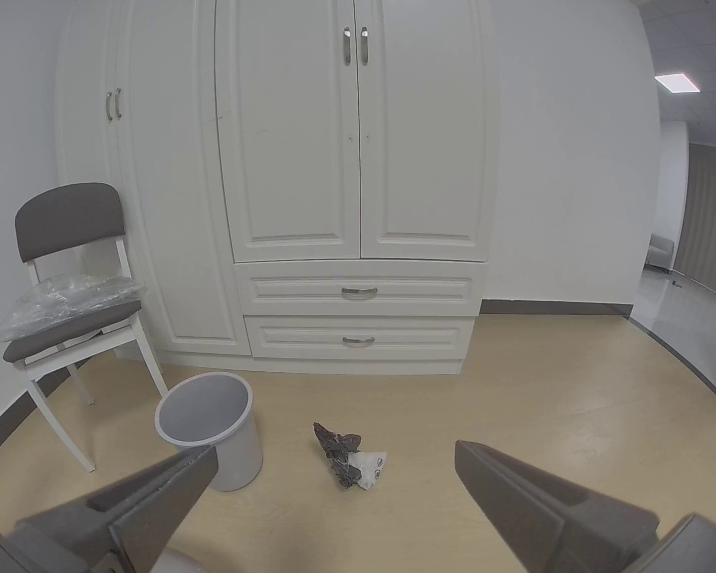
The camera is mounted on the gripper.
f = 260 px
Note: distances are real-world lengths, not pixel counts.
distance from point (542, 264) to point (248, 498):
1.73 m
farthest of point (511, 393) and point (554, 205):
point (554, 205)
far object point (542, 264) vs point (248, 498):
point (542, 264)
nearest pick (point (142, 286), point (164, 342)):
point (142, 286)
point (149, 364) range from camera:
0.54 m
point (554, 205) / point (511, 393) distance:
1.07 m
point-to-point distance point (142, 286)–point (164, 342):
0.46 m
